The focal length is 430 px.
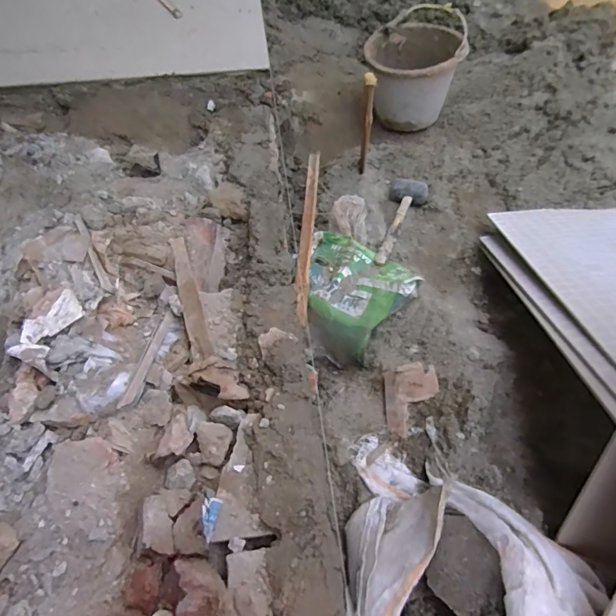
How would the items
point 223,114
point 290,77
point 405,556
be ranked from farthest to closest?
point 290,77 → point 223,114 → point 405,556

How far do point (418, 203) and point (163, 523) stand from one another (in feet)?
3.012

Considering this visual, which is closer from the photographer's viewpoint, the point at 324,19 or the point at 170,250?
the point at 170,250

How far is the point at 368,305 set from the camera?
2.967 ft

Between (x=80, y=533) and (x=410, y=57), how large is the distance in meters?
1.373

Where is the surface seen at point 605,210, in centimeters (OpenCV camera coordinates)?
(68.9, -22.5, 99.9)

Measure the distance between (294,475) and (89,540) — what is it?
12.44 inches

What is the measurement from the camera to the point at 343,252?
104.8cm

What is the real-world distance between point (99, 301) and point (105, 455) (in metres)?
0.295

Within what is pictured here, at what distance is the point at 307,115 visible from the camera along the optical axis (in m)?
1.269

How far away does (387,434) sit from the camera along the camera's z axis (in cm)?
81.2

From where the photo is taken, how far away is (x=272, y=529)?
669 mm

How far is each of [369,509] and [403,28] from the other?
1206 millimetres

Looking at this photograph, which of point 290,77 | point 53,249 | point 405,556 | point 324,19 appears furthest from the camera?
point 324,19

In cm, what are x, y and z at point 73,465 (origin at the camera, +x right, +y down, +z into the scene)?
(-37.3, 25.1, 68.5)

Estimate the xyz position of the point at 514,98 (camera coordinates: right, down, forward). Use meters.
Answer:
(0.550, -0.557, 1.146)

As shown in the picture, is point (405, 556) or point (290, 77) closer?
point (405, 556)

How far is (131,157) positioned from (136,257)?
343 mm

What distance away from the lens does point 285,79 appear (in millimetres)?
1319

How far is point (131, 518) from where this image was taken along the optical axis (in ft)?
2.236

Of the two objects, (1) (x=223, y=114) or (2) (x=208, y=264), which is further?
(1) (x=223, y=114)

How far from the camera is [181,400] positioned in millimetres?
760

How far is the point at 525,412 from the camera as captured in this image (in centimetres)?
78.0
